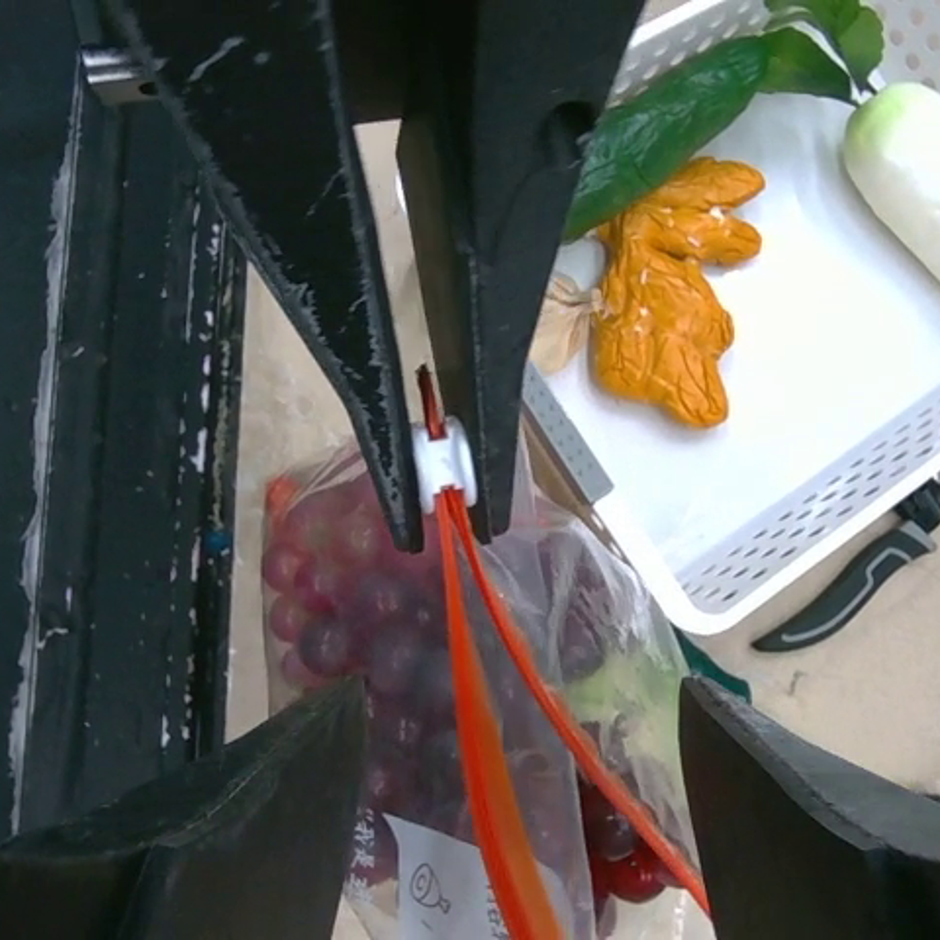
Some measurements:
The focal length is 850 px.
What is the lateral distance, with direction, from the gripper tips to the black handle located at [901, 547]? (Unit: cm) right: 18.1
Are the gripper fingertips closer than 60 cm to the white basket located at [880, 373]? yes
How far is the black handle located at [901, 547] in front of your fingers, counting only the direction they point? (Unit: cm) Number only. 19.4
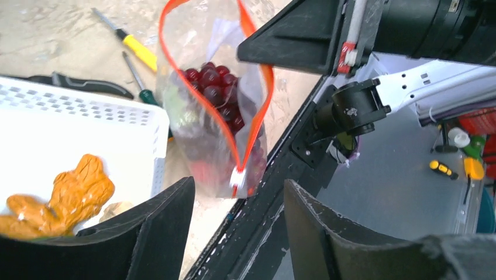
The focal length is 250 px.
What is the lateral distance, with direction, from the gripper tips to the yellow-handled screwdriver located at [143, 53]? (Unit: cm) left: 16.4
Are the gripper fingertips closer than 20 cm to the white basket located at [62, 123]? no
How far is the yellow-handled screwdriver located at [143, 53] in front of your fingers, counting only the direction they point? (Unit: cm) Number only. 28.8
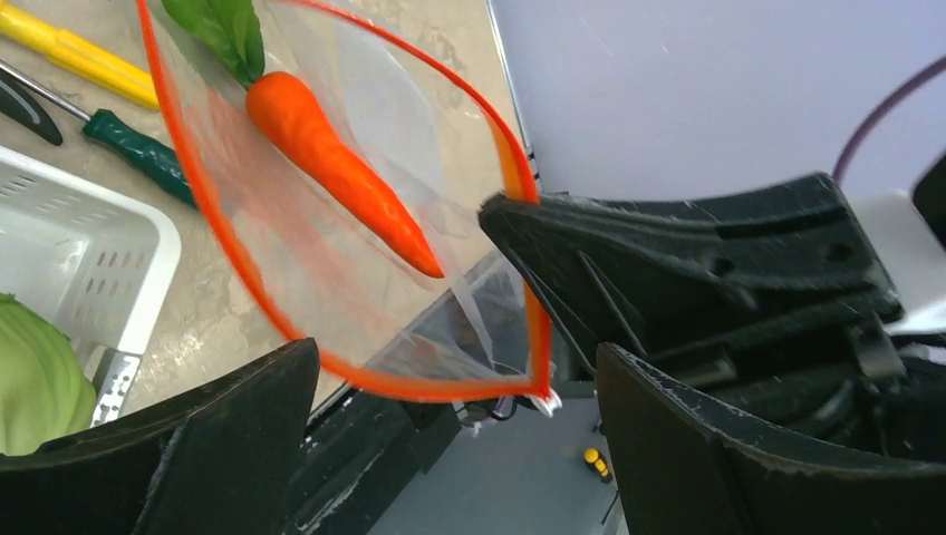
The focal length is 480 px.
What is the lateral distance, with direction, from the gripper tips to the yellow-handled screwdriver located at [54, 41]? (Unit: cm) left: 20.9
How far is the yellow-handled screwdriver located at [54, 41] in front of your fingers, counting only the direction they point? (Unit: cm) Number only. 16.7
